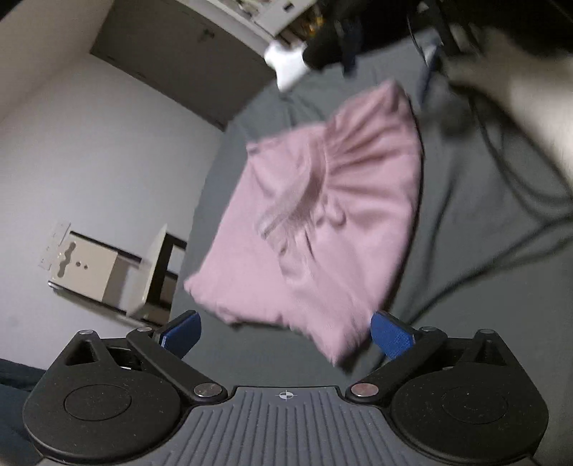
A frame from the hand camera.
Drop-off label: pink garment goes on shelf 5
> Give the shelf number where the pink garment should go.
The pink garment should go on shelf 5.
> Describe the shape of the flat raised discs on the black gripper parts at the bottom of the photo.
Round, like circles
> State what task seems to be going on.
Handling or folding a pink garment
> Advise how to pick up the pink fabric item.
Pinch a loose fold gently and lift slowly so that the fabric doesn't snag or stretch.
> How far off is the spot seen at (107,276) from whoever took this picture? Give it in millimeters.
1286 mm
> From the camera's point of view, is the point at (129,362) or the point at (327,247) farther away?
the point at (327,247)
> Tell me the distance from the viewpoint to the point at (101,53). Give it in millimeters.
1556 mm
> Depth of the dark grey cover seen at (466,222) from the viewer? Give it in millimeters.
198 mm
